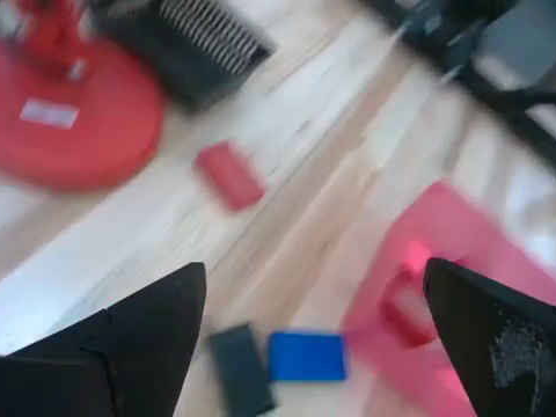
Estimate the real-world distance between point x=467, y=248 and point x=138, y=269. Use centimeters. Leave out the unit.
32.9
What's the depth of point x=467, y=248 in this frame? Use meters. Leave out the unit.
0.398
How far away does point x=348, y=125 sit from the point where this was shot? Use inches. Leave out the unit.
18.1
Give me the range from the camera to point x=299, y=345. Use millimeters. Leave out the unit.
286
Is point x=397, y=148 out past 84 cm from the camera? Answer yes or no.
No.
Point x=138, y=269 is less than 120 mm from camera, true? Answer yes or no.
No.
